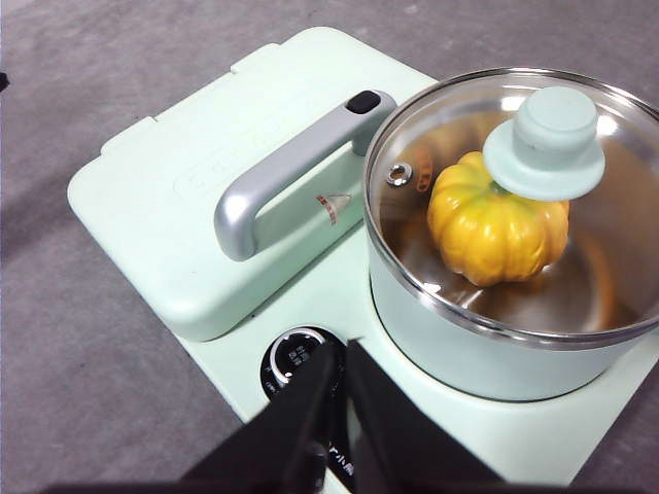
<question>The chrome handle at (289, 170) is how far from the camera, in centimeters? Number only.</question>
<answer>26.1</answer>
<question>Quick one: depth of the yellow-orange pumpkin at (489, 232), in centimeters? Number only.</question>
<answer>25.2</answer>
<question>Find the distance between the flat mint-green griddle cover at (207, 166) and the yellow-orange pumpkin at (489, 232). Use centimeters. Number only.</question>
<answer>18.9</answer>
